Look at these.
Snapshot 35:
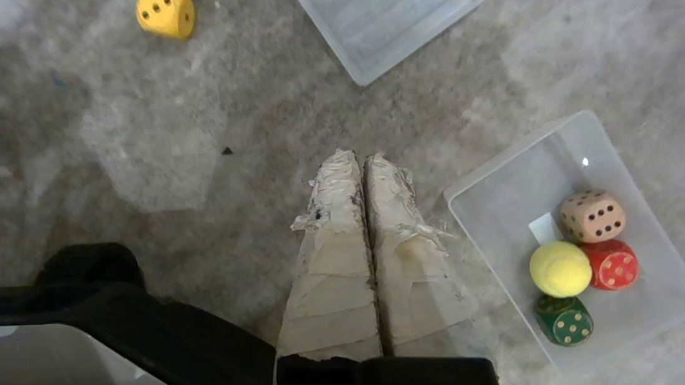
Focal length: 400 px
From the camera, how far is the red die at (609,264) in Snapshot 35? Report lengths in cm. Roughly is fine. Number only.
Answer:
47
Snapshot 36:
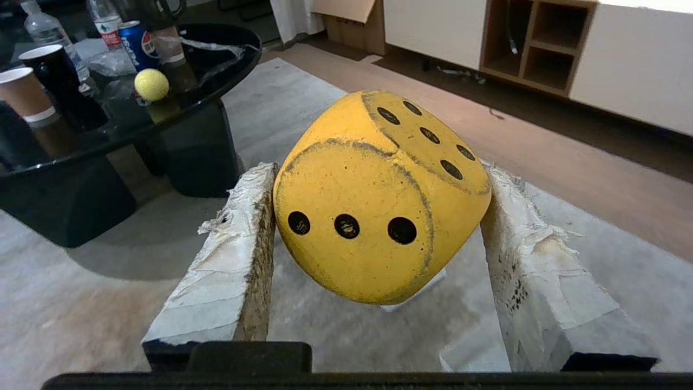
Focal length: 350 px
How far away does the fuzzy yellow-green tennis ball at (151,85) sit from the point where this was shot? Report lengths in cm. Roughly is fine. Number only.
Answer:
72
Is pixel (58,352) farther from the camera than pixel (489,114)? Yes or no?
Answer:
no
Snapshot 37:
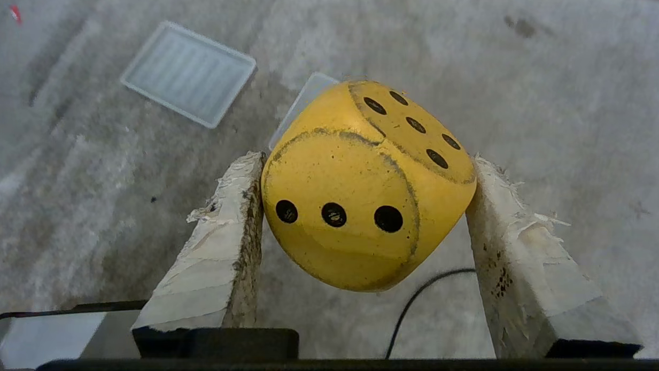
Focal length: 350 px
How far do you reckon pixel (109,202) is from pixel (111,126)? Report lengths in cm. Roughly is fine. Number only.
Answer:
17
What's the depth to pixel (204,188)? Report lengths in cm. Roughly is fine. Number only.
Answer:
69
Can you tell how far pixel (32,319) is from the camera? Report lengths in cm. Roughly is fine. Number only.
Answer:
41
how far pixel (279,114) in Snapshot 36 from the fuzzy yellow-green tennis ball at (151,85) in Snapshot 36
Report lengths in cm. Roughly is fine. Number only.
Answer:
87
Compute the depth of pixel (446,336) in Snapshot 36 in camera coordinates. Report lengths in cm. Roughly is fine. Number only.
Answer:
73
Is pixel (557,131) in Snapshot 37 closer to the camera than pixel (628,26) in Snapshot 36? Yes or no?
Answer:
yes
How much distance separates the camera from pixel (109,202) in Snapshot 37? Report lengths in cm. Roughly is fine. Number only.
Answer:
71
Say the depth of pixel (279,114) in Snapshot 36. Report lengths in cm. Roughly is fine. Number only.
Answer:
156
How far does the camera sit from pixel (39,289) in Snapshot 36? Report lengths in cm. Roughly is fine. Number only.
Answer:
95
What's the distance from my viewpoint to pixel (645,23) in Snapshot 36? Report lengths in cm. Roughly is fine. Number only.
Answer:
92
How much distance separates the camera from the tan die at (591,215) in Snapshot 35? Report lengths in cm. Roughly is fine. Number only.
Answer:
46
